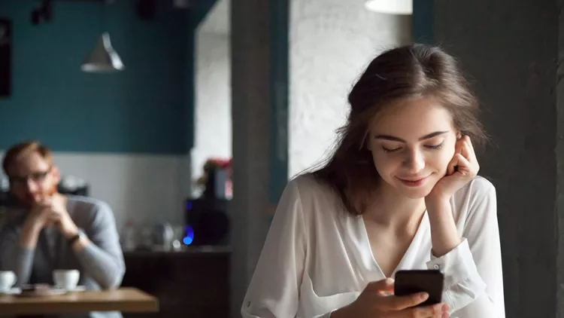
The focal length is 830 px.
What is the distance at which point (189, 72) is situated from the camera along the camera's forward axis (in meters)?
7.93

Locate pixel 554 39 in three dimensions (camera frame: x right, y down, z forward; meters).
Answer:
(0.63, -0.28, 1.92)

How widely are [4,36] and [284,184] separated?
4.75 meters

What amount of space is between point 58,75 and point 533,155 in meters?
6.50

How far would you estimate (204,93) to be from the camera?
7.50 meters

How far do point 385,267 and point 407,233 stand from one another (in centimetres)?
10

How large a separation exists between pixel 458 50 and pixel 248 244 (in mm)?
2351

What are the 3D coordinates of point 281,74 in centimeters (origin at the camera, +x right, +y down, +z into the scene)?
(0, -40, 392)

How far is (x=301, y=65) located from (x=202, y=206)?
3.03 meters

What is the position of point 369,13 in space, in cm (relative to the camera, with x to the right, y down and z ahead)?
(40, -67, 378)

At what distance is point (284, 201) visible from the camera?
1.81 meters

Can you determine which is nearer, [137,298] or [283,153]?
[137,298]

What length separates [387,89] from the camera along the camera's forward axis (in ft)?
5.45

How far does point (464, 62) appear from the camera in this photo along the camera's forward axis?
2.21 m

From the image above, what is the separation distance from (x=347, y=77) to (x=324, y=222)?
2.11m

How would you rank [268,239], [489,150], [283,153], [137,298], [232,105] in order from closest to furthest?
[268,239] < [489,150] < [137,298] < [283,153] < [232,105]

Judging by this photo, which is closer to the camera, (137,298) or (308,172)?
(308,172)

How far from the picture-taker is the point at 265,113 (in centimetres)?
424

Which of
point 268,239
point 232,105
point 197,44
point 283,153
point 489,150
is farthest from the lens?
point 197,44

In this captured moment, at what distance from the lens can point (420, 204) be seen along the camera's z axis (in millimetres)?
1860

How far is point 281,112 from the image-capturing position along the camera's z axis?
3912 mm

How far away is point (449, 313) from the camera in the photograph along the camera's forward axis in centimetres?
164
